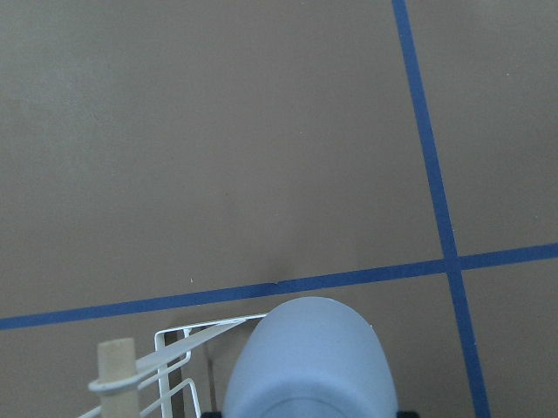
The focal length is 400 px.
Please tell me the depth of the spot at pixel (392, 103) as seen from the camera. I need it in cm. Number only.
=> 32.1
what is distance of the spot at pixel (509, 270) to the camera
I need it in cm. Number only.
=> 29.1
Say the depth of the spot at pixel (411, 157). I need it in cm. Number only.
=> 31.3
